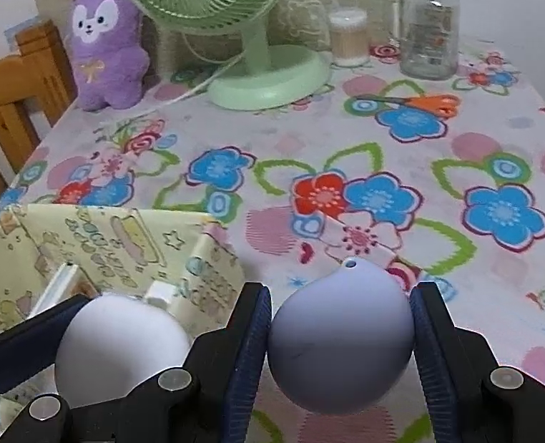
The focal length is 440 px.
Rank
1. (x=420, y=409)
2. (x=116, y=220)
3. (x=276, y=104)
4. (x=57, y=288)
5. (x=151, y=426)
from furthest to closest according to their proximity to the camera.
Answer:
(x=276, y=104) > (x=57, y=288) > (x=116, y=220) > (x=420, y=409) > (x=151, y=426)

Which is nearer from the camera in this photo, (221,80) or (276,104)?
(276,104)

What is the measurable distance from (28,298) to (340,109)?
1.313ft

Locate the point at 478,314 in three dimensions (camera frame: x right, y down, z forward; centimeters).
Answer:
(14.3, 6.9, 28.2)

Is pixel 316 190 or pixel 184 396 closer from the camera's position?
pixel 184 396

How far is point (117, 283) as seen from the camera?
1.075 ft

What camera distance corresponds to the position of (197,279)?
234 millimetres

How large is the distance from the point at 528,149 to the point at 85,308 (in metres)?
0.431

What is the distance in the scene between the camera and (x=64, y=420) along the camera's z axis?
73mm

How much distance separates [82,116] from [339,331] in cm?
65.4

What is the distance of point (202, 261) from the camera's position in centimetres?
24.1

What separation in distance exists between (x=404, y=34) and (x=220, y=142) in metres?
0.272

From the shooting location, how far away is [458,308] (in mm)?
291

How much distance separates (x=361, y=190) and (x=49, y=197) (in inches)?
14.60

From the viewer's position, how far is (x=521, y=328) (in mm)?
265

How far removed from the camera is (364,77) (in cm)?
56.5

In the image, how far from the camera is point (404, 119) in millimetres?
474

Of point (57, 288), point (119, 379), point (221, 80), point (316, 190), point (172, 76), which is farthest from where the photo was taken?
point (172, 76)

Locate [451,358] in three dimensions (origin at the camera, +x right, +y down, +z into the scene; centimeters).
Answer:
(3.6, 2.9, 8.3)

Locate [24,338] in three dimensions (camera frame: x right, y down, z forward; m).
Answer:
(-0.085, 0.041, 0.129)

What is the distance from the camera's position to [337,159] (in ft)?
1.458

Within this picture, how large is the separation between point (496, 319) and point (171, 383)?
0.263 meters

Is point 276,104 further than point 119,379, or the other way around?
point 276,104
